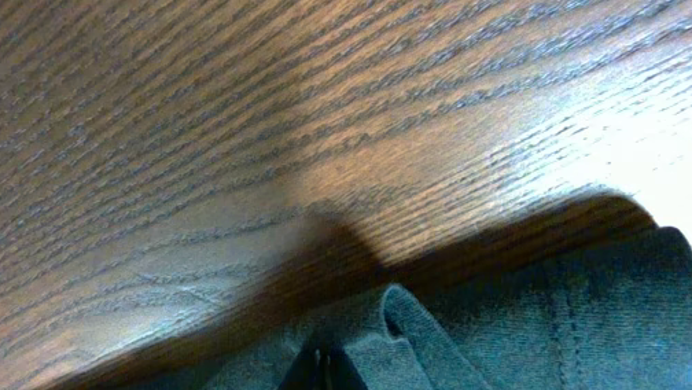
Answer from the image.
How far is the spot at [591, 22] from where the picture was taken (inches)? About 3.3 inches from the camera.
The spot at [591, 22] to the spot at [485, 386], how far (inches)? Around 3.0 inches.
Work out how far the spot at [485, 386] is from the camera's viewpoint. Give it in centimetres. Roughly 9.7 centimetres.
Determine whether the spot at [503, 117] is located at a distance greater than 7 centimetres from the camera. yes
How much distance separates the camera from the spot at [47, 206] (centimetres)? 10.8 centimetres.
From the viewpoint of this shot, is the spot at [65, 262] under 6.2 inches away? yes
